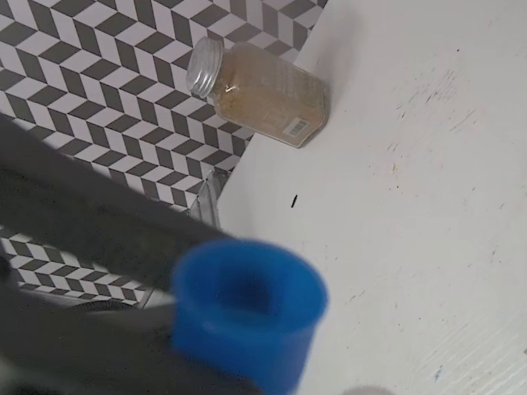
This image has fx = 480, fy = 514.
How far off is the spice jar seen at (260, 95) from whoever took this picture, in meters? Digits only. 0.387
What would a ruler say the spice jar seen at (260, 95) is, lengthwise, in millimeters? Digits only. 124
